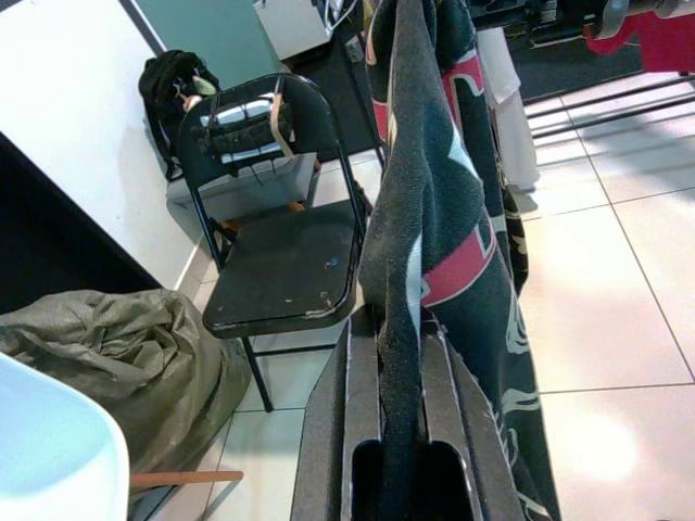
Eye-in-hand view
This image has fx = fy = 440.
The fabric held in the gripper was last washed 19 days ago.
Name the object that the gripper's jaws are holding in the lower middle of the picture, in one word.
Cloth

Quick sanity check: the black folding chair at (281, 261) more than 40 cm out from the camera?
yes

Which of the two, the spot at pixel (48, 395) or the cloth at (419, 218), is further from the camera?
spot at pixel (48, 395)

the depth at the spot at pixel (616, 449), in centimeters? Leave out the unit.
83.8

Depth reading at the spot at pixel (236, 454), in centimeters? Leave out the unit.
108.8

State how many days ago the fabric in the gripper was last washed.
The fabric in the gripper was last washed 19 days ago.

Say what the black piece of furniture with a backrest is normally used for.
Sitting on

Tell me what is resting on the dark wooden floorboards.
The floor is pale tiles, not dark wood.

